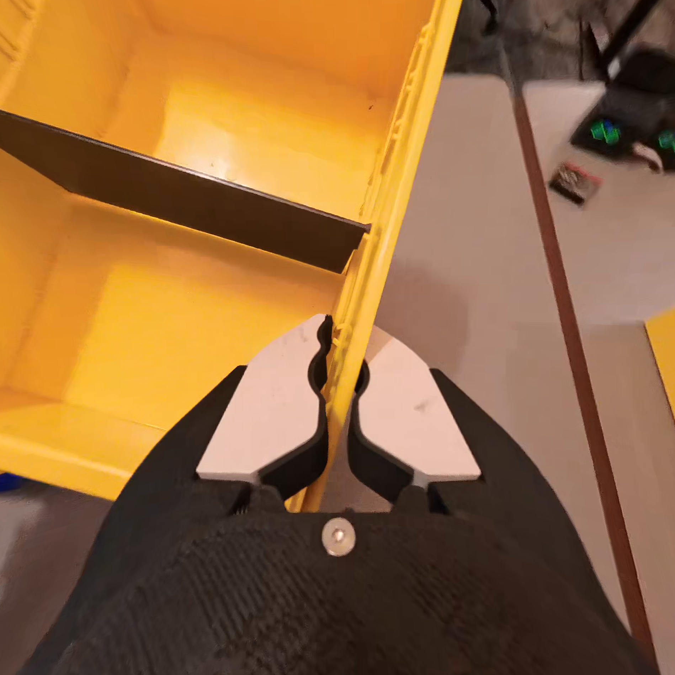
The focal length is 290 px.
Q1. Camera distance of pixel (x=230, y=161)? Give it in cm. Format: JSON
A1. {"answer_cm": 19.2}

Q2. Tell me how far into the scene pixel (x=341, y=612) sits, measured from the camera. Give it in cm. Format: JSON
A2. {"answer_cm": 4.2}

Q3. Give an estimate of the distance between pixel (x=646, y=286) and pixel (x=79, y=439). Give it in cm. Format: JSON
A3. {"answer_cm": 54.3}

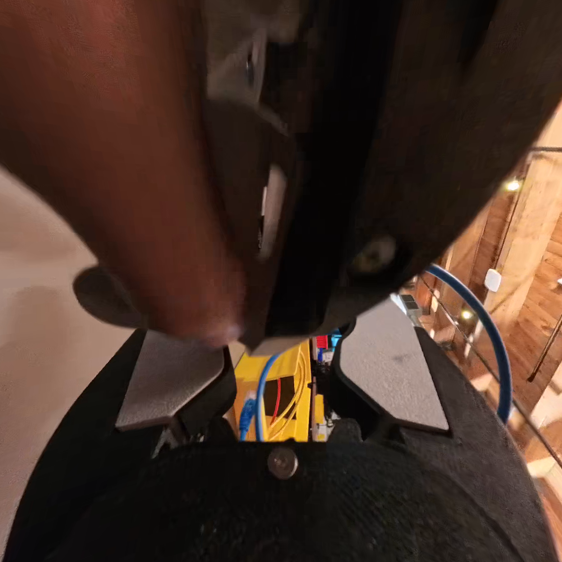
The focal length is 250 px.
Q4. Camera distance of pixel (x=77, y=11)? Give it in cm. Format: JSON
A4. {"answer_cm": 2.5}

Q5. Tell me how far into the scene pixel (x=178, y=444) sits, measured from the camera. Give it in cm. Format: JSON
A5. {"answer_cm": 6.4}

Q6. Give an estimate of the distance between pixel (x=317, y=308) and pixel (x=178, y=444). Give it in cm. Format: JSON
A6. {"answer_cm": 5.1}

